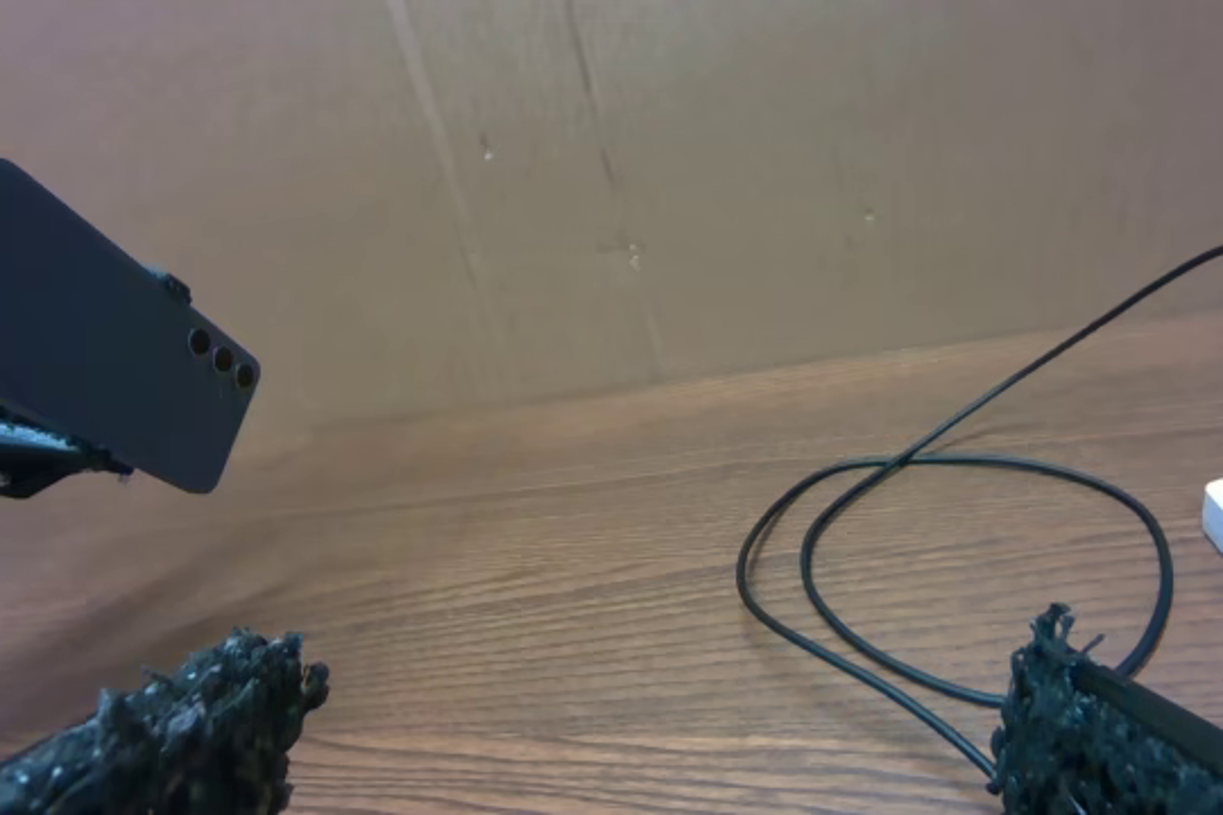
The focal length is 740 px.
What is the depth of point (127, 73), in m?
0.640
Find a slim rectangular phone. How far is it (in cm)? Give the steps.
Location: (80, 342)
Edge pixels: (41, 426), (119, 247)
Size in pixels = √((119 - 41)² + (426 - 247)²) = 195 px
Real size ≈ 7.8 cm
Distance = focal length · real size / size in pixels = 740 · 7.8 / 195 = 29.6 cm
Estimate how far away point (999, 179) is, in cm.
53.6
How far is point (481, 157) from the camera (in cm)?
60.8
